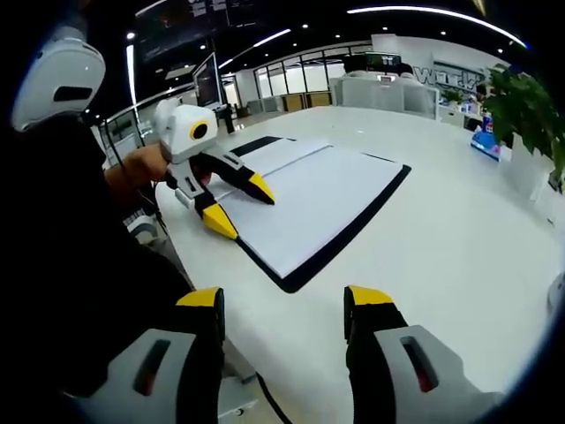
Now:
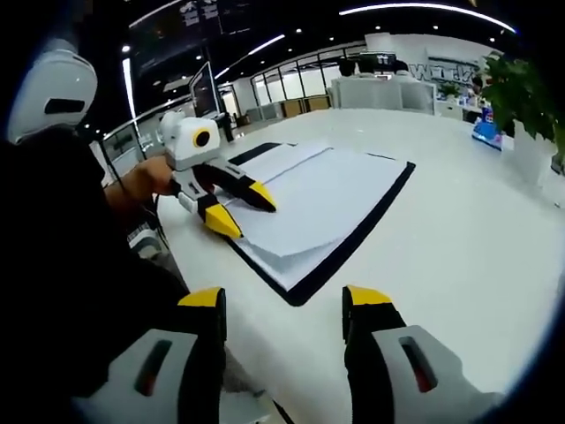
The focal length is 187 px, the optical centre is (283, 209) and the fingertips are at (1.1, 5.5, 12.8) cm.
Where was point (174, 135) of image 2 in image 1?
[169, 126]
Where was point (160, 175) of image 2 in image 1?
[155, 164]
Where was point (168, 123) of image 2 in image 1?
[162, 113]
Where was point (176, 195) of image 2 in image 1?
[172, 189]
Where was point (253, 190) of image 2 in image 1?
[252, 183]
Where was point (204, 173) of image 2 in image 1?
[202, 162]
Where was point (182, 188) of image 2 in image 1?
[178, 184]
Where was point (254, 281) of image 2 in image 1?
[251, 275]
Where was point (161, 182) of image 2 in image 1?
[156, 172]
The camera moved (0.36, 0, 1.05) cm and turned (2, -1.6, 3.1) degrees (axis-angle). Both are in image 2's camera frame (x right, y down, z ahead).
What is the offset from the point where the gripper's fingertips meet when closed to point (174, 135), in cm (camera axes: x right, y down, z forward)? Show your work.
Match in image 1: (169, 126)
Lens distortion: too large to triangulate
Depth by eye: about 20.9 cm
Right of the camera: about -14.9 cm
Down from the camera: about -10.1 cm
From the fingertips = (right, down, depth) - fingertips = (-14.9, -10.1, 20.9) - (1.1, 5.5, 12.8) = (-16.0, -15.6, 8.1) cm
Would closing now pinch that exact spot? no
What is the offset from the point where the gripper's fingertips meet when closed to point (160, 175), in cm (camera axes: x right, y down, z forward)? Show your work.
Match in image 1: (155, 164)
Lens distortion: too large to triangulate
Depth by eye: about 23.5 cm
Right of the camera: about -18.7 cm
Down from the camera: about -5.2 cm
From the fingertips = (right, down, depth) - fingertips = (-18.7, -5.2, 23.5) - (1.1, 5.5, 12.8) = (-19.8, -10.7, 10.7) cm
Would closing now pinch that exact spot? no
